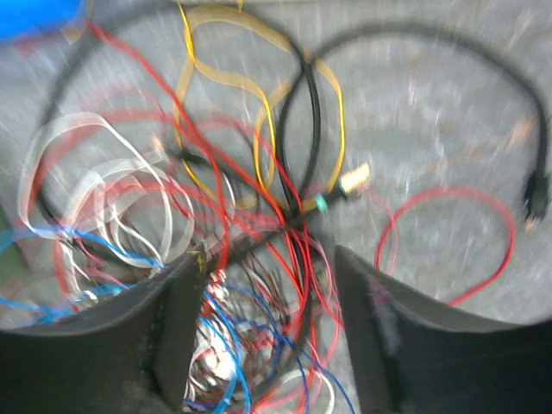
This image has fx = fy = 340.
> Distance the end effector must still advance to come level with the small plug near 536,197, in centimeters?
That'd be 7.7 cm.
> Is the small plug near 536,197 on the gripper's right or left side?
Confirmed: right.
